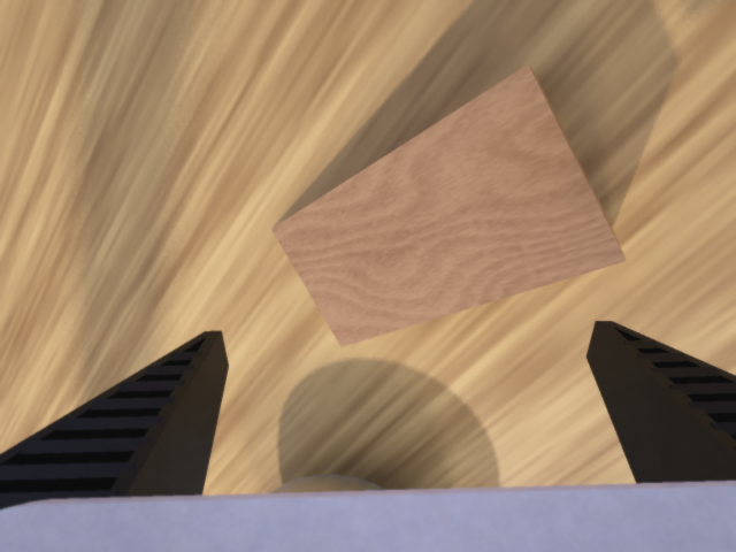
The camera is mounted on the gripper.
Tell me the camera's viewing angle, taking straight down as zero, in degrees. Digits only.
26
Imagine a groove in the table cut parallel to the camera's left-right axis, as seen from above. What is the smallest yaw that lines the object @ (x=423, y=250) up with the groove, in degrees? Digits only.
31
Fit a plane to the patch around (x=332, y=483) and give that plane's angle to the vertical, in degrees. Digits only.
13
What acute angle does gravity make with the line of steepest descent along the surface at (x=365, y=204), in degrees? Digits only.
72
